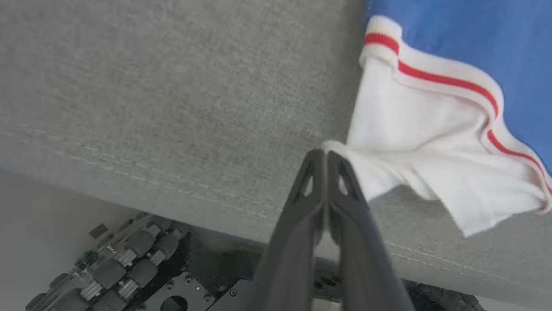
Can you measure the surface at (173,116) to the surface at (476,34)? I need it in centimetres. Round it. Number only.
15
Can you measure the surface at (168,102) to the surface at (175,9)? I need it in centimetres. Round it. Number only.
4
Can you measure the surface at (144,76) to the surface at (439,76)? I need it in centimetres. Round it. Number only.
14
